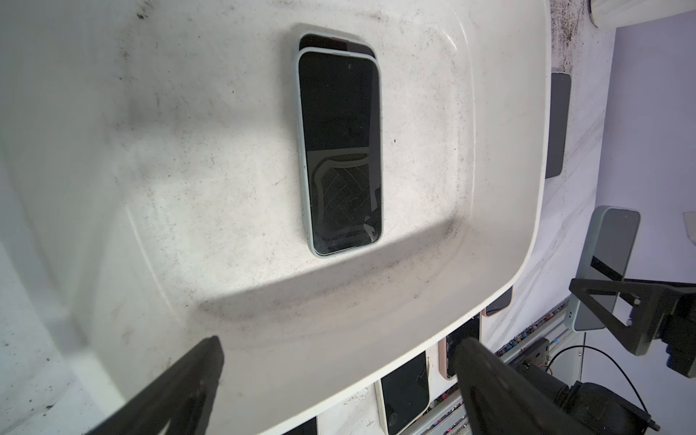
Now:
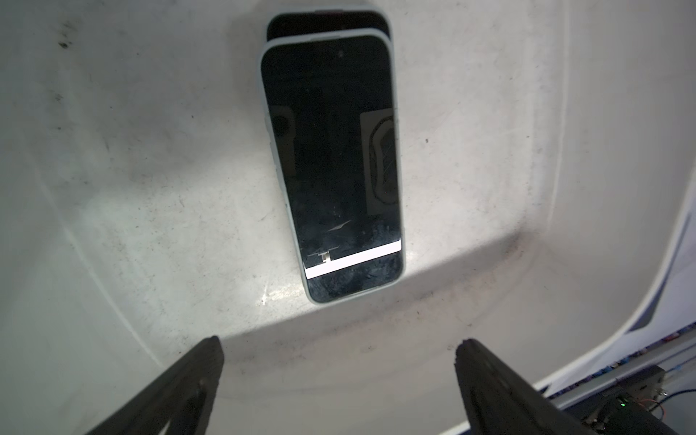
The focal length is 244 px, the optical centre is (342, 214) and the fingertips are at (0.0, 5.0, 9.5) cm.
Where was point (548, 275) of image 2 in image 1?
[474, 246]
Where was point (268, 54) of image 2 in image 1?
[303, 56]
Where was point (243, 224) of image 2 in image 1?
[260, 186]
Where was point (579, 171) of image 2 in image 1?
[486, 173]
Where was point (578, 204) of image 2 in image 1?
[487, 196]
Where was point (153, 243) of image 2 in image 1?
[180, 193]
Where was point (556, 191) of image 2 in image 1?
[474, 188]
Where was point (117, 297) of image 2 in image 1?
[143, 237]
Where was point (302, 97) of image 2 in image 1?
[321, 92]
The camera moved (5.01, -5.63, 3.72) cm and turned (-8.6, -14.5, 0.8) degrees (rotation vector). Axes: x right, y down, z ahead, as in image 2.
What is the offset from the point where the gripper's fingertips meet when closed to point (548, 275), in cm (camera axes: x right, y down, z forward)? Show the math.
In image 1: (474, 246)
Lens distortion: small
Without the rotation = (474, 246) rotated by (8.6, 14.5, -0.8) degrees = (567, 209)
Disparity in y = 209 - 275 = -66 px
Pixels from centre = 209 - 214 = -5 px
Depth = (focal length · move down - pixels from centre · move ahead) / disparity = (244 · (-5.63) - (-5) · 3.72) / (-66) = (-1373.72 - (-18.6)) / (-66) = -1355.12 / (-66) = 20.5 cm
Right of the camera ≈ 17.3 cm
Down from the camera ≈ 4.8 cm
Offset = (right, down, depth) - fingertips = (17.3, 4.8, 20.5) - (0.0, 5.0, 9.5) = (17.3, -0.2, 11.0) cm
Would closing now pinch that exact spot? no
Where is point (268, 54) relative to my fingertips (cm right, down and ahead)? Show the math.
In image 1: (303, 56)
Lens distortion: small
Without the rotation = (303, 56) rotated by (8.6, 14.5, -0.8) degrees = (362, 0)
Disparity in x = 362 - 268 = 94 px
Pixels from centre = 362 - 342 = 20 px
Depth = (focal length · move right - pixels from centre · move ahead) / disparity = (244 · 5.01 - 20 · 3.72) / 94 = (1222.44 - 74.4) / 94 = 1148.04 / 94 = 12.2 cm
Right of the camera ≈ -3.7 cm
Down from the camera ≈ -7.5 cm
Offset = (right, down, depth) - fingertips = (-3.7, -7.5, 12.2) - (0.0, 5.0, 9.5) = (-3.7, -12.5, 2.7) cm
Would closing now pinch that exact spot? no
